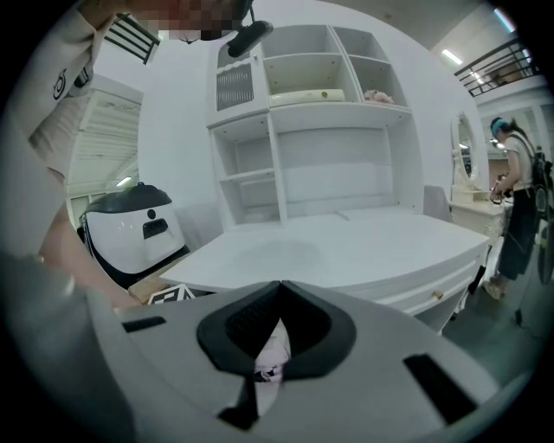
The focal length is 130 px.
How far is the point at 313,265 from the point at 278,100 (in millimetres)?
603

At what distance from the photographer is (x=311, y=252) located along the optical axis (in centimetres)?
31.2

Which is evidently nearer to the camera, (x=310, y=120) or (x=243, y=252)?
(x=243, y=252)

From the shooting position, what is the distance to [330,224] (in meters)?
0.508

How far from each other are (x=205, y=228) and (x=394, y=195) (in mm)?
1276

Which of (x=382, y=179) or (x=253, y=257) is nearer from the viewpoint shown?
(x=253, y=257)

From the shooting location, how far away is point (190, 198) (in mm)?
838

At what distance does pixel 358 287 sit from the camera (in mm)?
180

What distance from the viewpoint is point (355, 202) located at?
0.698 metres

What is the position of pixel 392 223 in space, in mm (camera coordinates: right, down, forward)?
(424, 10, 400)

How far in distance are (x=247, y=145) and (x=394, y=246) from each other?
0.818m

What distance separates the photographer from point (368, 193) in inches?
26.58

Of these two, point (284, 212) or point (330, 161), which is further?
point (330, 161)

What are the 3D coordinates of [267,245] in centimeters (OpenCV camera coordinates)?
(-3.4, 7.3, 38.7)

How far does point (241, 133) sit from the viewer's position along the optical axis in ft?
1.888

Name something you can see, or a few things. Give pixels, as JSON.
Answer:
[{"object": "person", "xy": [517, 199]}]

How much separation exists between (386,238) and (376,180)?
0.524m

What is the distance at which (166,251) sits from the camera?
0.578 m
